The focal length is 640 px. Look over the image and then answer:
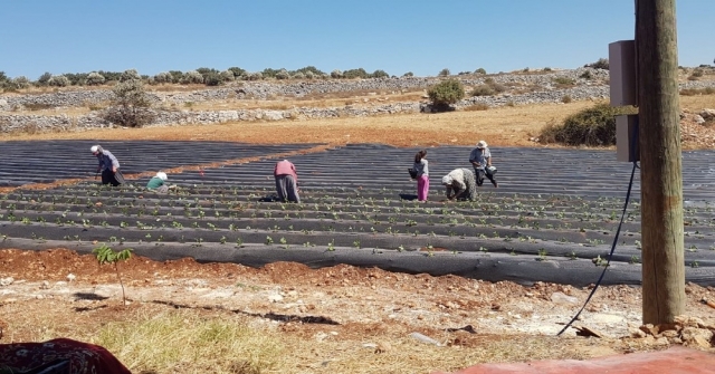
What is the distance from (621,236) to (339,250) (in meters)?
3.51

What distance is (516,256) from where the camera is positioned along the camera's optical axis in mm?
6930

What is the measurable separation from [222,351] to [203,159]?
45.8 ft

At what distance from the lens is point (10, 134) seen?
29.7m

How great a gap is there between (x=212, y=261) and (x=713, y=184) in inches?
389

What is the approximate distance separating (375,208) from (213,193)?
331 centimetres

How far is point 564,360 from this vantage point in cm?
362

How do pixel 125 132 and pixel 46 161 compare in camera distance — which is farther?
pixel 125 132

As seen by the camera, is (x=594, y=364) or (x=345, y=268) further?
(x=345, y=268)

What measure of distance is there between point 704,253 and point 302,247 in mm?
4483

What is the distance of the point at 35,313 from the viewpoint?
5.69m

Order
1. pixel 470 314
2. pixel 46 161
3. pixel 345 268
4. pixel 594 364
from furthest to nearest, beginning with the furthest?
1. pixel 46 161
2. pixel 345 268
3. pixel 470 314
4. pixel 594 364

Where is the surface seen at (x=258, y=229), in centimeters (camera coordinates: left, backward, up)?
(134, -863, -58)

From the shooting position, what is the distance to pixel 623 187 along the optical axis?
12.1 metres

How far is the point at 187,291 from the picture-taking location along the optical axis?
6.51 meters

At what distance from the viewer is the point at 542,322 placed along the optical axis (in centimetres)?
559

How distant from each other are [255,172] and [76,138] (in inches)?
546

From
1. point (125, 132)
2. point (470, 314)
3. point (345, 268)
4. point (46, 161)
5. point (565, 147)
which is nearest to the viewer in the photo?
point (470, 314)

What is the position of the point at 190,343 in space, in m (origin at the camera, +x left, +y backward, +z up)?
(1.08, -4.13, -1.02)

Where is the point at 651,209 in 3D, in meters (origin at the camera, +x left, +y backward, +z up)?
(-1.93, -4.17, -0.15)

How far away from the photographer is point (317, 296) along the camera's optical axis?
6328mm

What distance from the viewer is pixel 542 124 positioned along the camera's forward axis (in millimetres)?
28547

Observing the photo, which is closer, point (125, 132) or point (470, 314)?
point (470, 314)
